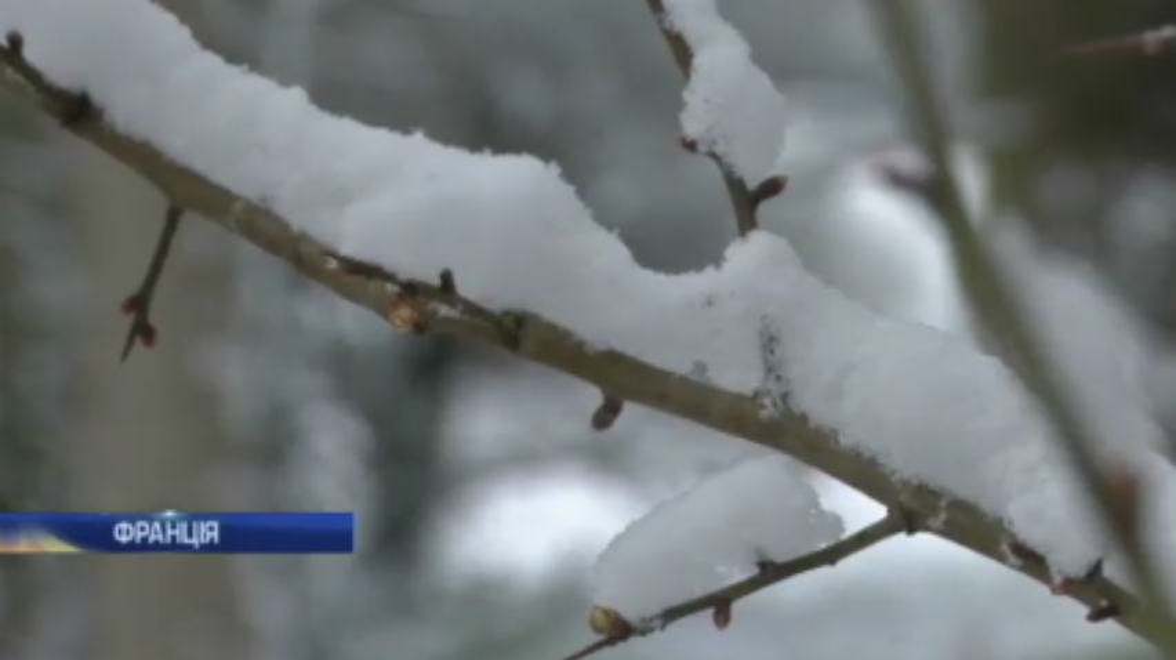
Question: Estimate depth: the snow crust @ (714, 539). No need to be exact.
Answer: About 46 centimetres from the camera.

Question: Guess how far the thin branch @ (790, 568) is from the lens. No need to be exact.
Answer: Depth: 43 centimetres.

Question: In three-dimensional space, how far apart are the branch tip @ (149, 287) and the snow crust @ (714, 539)? No need to be exact.
Answer: The distance is about 13 centimetres.

Question: From the camera, how far is the branch tip @ (149, 287)? No need to be exact.
Answer: It's roughly 48 centimetres from the lens.

